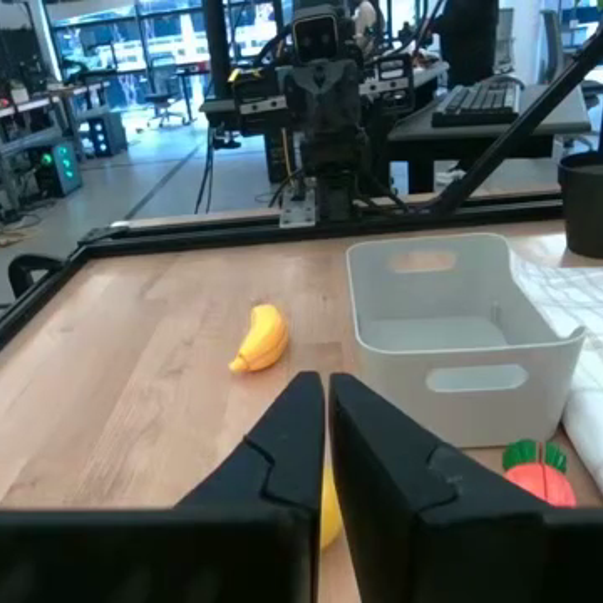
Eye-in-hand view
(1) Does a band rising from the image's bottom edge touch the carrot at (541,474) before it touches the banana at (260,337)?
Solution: yes
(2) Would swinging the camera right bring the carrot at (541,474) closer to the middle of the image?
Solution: yes
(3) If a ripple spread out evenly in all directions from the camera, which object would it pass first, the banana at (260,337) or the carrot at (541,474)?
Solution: the carrot
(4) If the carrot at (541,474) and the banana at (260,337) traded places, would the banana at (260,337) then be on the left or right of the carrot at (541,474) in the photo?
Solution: right
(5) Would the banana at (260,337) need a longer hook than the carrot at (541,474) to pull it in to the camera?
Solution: yes
